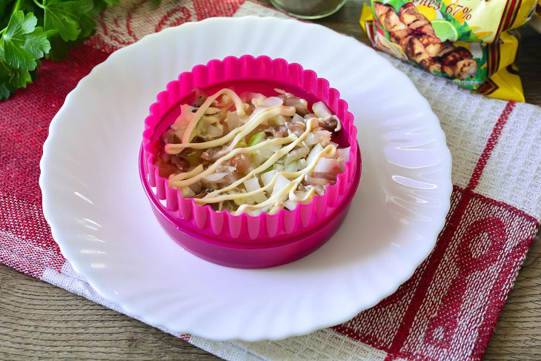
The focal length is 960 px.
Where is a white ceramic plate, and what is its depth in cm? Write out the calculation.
Position in the image: (211, 290)
Opposite edges: (42, 186), (448, 189)
Size in pixels = sqrt((448 - 42)**2 + (189 - 186)**2) = 406 px
True size ~ 19.3 cm
Depth = focal length * true size / size in pixels = 960 * 19.3 / 406 = 45.6 cm
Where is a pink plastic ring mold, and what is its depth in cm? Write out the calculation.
Position in the image: (244, 227)
Opposite edges: (233, 56), (261, 267)
Size in pixels = sqrt((261 - 233)**2 + (267 - 56)**2) = 213 px
True size ~ 9.6 cm
Depth = focal length * true size / size in pixels = 960 * 9.6 / 213 = 43.3 cm
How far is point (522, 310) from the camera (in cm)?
44.6
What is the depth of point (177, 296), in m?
0.425
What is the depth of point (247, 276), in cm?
43.5
